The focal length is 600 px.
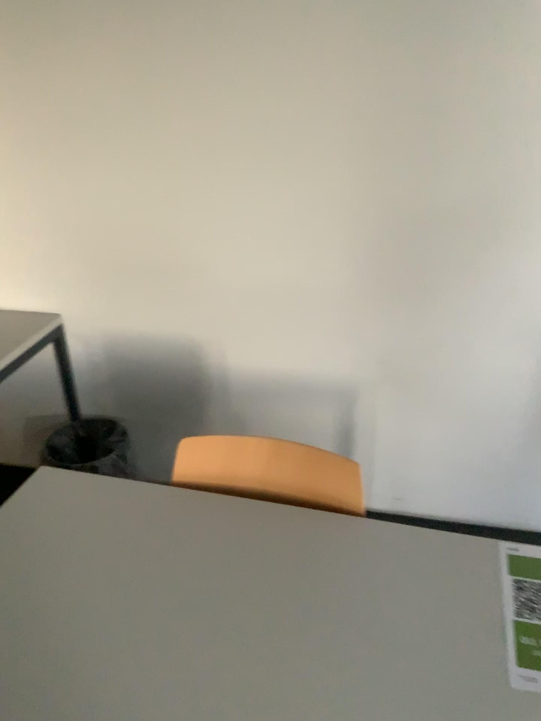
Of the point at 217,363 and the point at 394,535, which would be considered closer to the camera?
the point at 394,535

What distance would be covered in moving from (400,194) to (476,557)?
41.2 inches

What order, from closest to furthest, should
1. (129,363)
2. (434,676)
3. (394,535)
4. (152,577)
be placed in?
1. (434,676)
2. (152,577)
3. (394,535)
4. (129,363)

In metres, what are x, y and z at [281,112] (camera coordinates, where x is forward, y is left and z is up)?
(1.70, -0.03, 0.67)

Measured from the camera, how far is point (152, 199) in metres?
1.90

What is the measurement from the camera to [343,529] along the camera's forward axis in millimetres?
1146

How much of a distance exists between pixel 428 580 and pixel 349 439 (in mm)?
1101

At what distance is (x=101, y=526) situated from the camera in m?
1.17

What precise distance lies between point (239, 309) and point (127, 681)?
1.29 m

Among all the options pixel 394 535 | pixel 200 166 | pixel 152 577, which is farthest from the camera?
pixel 200 166

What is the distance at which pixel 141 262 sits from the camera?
2.01m

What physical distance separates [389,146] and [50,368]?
1477 millimetres

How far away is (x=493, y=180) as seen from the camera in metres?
1.65

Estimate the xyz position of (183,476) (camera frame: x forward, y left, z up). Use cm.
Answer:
(131, 19, -27)

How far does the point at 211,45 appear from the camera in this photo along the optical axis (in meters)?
1.66

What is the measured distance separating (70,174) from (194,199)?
0.42m

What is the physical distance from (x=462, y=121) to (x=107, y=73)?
1015mm

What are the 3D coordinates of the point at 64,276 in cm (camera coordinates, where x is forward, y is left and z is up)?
(210, 71, 27)

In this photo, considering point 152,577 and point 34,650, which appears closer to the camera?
point 34,650

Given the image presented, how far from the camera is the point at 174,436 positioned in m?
2.29

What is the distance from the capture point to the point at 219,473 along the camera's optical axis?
129 centimetres

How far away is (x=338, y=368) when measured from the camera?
202cm

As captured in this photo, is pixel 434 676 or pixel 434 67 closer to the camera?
pixel 434 676
